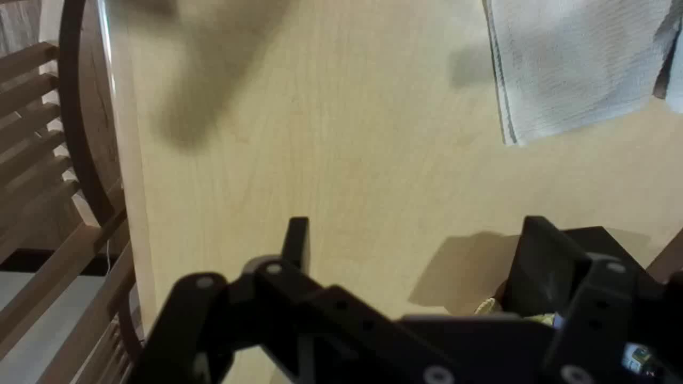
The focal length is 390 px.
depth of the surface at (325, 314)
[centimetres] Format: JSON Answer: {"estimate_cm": 8.8}
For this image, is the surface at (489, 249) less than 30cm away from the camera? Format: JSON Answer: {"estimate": false}
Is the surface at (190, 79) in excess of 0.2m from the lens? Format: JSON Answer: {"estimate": true}
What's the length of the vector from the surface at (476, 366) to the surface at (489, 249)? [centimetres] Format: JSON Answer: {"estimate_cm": 49.9}
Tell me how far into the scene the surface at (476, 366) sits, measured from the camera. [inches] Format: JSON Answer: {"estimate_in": 3.2}
